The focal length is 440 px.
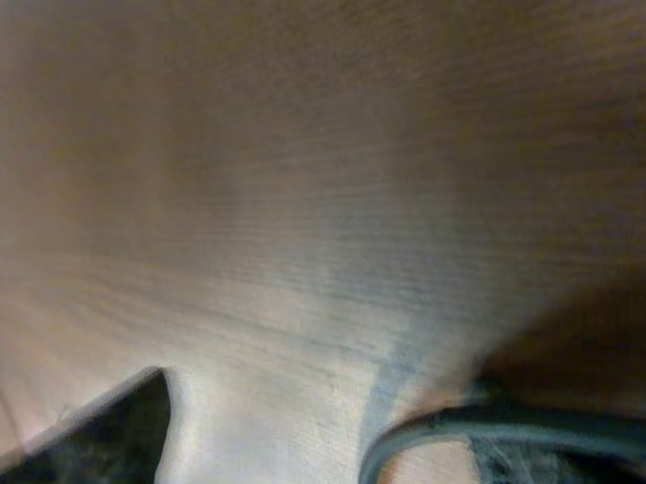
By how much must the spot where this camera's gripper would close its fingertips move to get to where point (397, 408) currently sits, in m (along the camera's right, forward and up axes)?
(0.018, 0.021, -0.010)

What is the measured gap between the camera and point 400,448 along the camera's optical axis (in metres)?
0.120

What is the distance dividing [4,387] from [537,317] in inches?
33.74

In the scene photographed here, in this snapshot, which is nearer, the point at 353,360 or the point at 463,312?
the point at 463,312

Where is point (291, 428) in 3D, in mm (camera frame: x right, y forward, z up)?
(-11, 156, -66)

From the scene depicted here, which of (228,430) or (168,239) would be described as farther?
(228,430)

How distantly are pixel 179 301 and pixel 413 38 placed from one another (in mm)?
139

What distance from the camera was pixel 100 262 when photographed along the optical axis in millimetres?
225

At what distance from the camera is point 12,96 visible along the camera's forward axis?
22.5 centimetres

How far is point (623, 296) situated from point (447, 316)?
0.034m

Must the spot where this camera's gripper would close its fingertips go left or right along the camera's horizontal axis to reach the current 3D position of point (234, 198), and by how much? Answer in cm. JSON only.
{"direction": "left", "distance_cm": 2.8}

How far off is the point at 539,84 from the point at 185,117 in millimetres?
101

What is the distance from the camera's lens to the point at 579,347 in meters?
0.078

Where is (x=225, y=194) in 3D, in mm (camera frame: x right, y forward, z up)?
(-29, 133, 14)

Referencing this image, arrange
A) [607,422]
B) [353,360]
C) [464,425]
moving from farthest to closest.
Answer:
[353,360]
[464,425]
[607,422]

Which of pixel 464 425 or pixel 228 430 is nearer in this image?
pixel 464 425

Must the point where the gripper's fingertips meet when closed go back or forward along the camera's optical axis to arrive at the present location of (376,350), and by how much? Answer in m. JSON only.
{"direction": "forward", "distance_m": 0.018}

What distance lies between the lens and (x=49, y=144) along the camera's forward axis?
0.705 feet

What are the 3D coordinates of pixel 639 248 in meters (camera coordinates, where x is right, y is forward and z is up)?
(0.049, 0.066, -0.001)

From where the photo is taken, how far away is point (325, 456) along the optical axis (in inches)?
5.80

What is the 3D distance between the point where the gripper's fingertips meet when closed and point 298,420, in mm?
63

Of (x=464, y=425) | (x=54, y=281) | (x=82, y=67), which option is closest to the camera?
(x=464, y=425)

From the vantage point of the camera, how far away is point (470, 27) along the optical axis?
0.072 m

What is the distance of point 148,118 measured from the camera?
0.147 m

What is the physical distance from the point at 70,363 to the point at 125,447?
1.050ft

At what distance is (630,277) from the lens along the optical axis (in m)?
0.069
